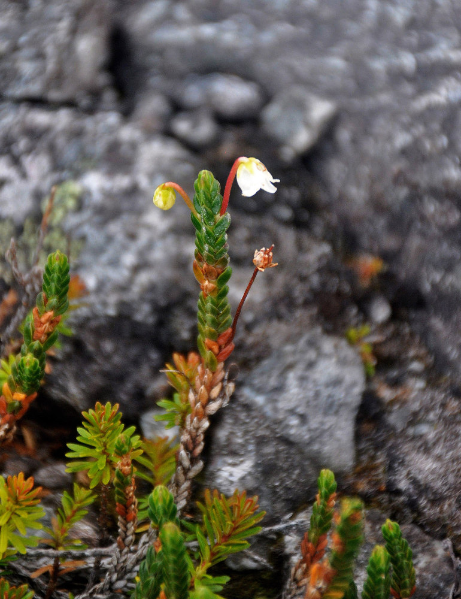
the gray rock near (288, 422) grip opening (centimeters) ... 5
Distance (the small green plant near (363, 347), the bright green new growth near (210, 264)) (centimeters) ... 6
the bright green new growth near (210, 264) observed depth (centimeters) ... 15
the small green plant near (363, 347) z distance from camera (centimeters) ... 20
the reddish brown stem near (242, 303) camera distance (centimeters) ... 16
range the gray rock near (288, 422) to the white bell-shaped flower near (254, 177) (centimeters) ... 6
